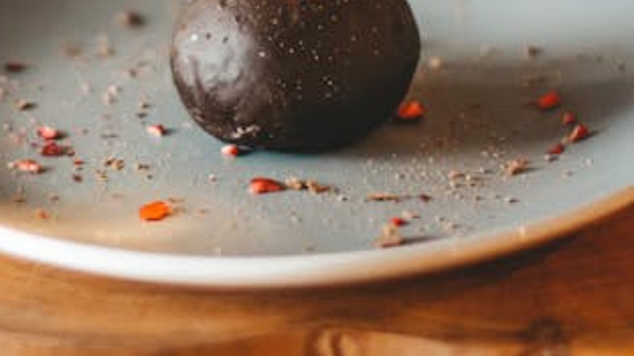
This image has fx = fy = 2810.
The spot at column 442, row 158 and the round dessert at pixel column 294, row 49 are 1.4 inches apart.
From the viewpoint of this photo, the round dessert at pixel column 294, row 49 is 21.0 inches away.
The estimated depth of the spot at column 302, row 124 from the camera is 21.0 inches.
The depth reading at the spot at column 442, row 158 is 21.2 inches.
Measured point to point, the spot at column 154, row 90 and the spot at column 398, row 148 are 2.2 inches apart.
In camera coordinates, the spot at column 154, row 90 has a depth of 22.6 inches.
